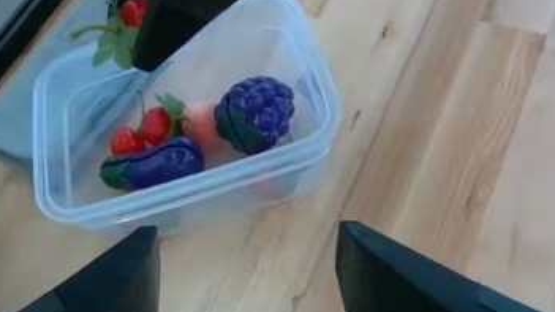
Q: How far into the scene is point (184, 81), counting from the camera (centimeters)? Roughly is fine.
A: About 40 centimeters from the camera.
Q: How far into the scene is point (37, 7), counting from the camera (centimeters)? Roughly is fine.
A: About 46 centimeters from the camera.
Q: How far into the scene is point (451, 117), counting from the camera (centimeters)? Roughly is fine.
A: About 36 centimeters from the camera.
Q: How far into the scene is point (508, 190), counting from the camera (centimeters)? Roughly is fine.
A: About 33 centimeters from the camera.
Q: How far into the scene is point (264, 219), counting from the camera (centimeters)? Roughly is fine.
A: About 34 centimeters from the camera.
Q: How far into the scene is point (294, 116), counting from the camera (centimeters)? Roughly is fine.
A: About 37 centimeters from the camera.
